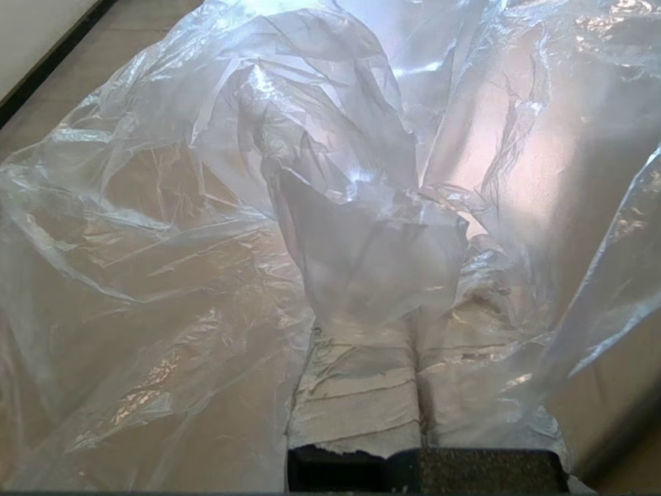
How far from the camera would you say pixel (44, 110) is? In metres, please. The camera is 1.343 m from pixel (44, 110).
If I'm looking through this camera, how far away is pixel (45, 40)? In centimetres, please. It's about 145.1 cm away.
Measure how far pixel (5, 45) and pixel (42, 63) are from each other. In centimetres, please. It comes to 13.4 cm.
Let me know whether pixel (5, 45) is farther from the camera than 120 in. no
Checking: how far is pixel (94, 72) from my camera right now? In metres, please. About 1.465 m.
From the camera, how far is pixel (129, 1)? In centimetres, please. 179.0 cm or so.
